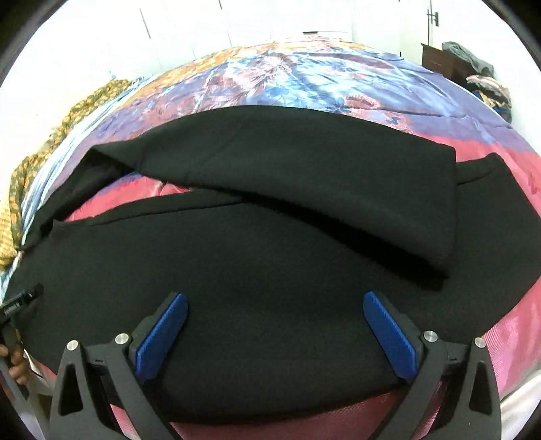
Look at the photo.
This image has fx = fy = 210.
At which pixel can you see a flowered bedspread, and how far away, in centimetres?

[304, 74], 24.7 centimeters

does the point at [138, 261] sit further than 7 centimeters away from the lens

Yes

